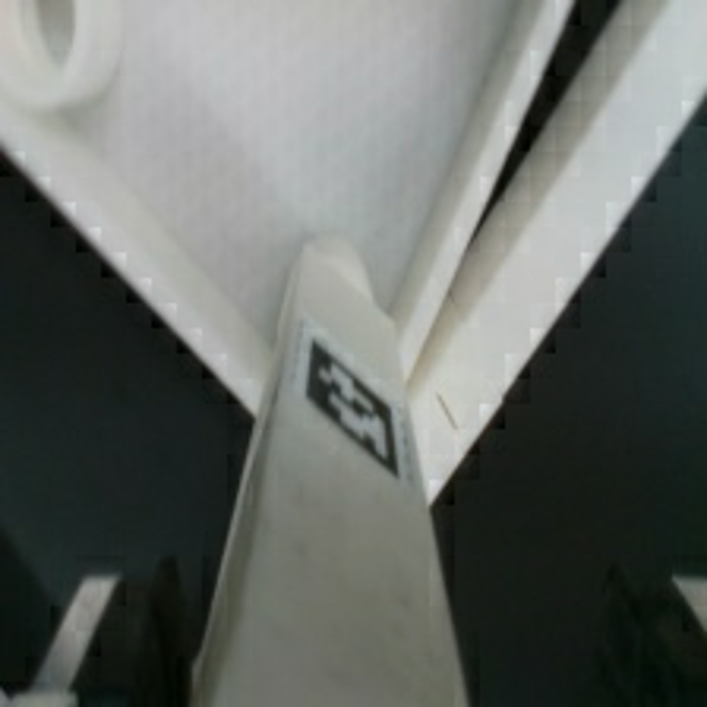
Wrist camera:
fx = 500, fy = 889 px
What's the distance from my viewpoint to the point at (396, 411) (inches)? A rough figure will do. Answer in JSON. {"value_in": 5}
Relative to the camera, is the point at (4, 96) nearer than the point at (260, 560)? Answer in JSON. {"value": false}
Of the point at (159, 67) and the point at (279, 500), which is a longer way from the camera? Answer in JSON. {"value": "point at (159, 67)"}
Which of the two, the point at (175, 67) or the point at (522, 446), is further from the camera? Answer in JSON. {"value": "point at (522, 446)"}
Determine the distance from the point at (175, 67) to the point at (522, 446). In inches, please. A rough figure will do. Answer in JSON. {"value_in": 6}
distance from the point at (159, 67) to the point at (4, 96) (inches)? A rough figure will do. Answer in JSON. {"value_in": 2}
